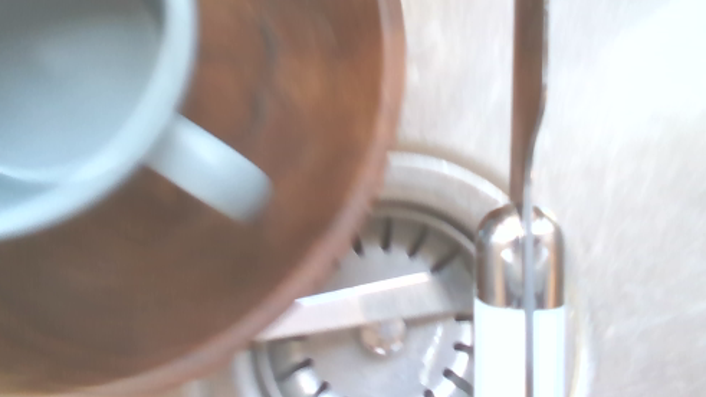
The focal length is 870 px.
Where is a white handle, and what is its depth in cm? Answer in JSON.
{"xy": [191, 157], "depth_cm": 18.9}
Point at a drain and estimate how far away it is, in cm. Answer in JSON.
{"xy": [384, 386], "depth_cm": 27.0}
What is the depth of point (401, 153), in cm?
27.5
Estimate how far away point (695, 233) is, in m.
0.269
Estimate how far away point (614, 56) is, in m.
0.279
